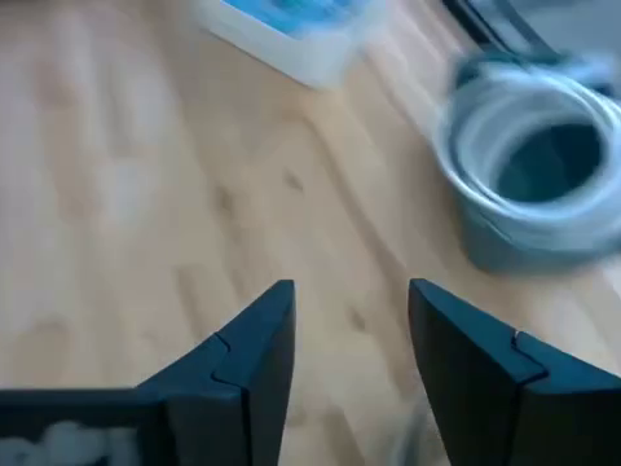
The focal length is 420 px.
How far does pixel <208, 165> lie from the point of view of this shot? In centimetres, please. No need to be exact.
Answer: 40
Pixel <52, 293> is how far from the camera? In centimetres, please. No need to be exact.
Answer: 34
Where along the depth axis is pixel <20, 227>, counting from the camera? In centimetres, please. No need to be exact.
Answer: 36
Give me the range from the camera to pixel <53, 294>. In centimetres, please. No need to be exact.
Answer: 34
Could you check which is nearer to the camera, pixel <368, 253> or pixel <475, 360>?
Answer: pixel <475, 360>
